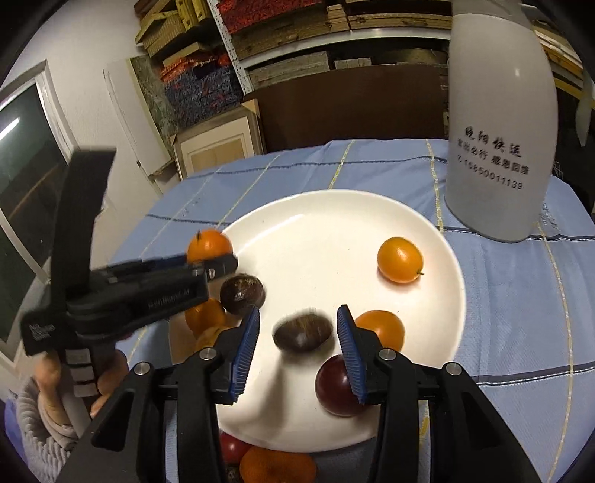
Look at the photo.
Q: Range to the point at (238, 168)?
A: 49.2 centimeters
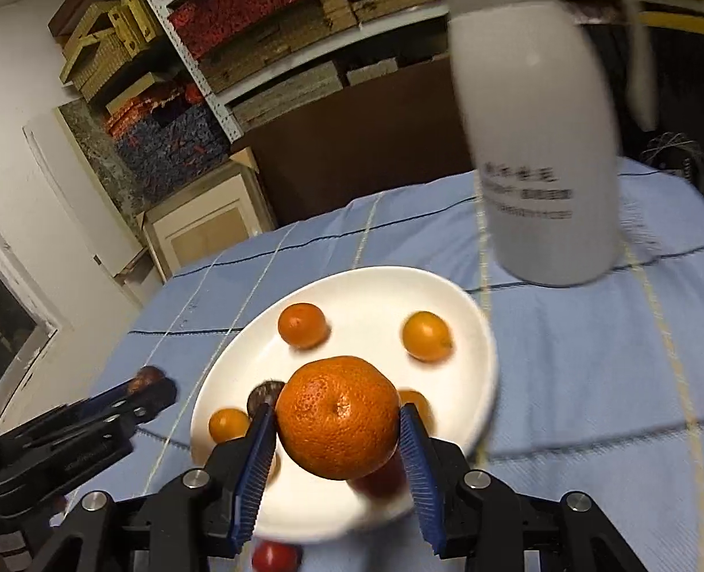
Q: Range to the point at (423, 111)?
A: 93.3 centimeters
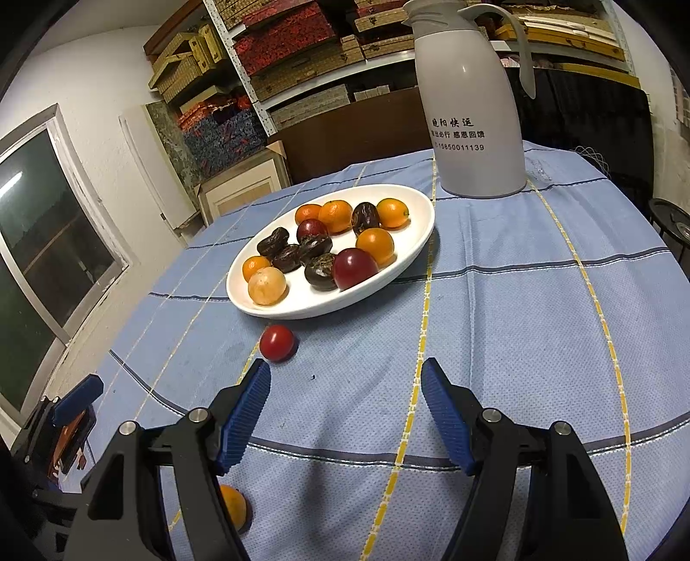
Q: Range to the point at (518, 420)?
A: 12.1 centimeters
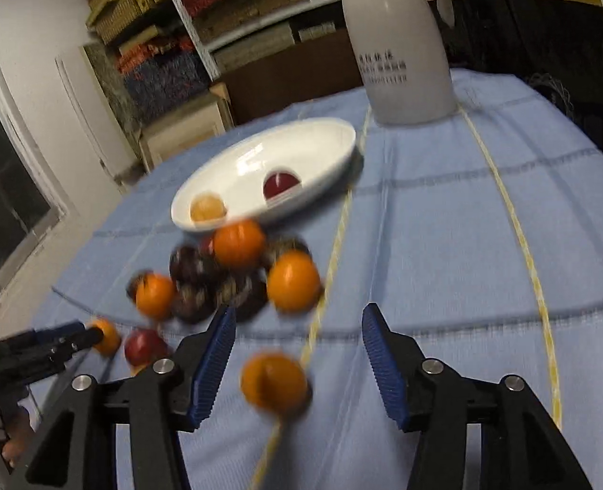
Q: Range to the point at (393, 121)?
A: 38.4 centimeters
